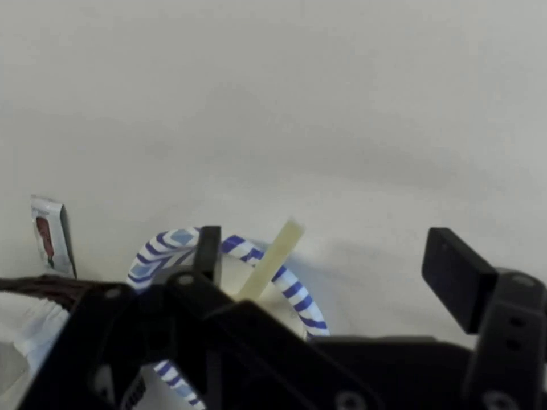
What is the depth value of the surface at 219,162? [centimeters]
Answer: I'd say 26.2 centimeters.
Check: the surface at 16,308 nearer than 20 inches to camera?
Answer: Yes.
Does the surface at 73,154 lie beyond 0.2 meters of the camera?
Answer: Yes.
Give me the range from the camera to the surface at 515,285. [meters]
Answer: It's roughly 0.120 meters from the lens.
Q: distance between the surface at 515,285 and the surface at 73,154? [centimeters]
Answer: About 29.4 centimeters.
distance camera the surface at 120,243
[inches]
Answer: 12.8 inches or so.
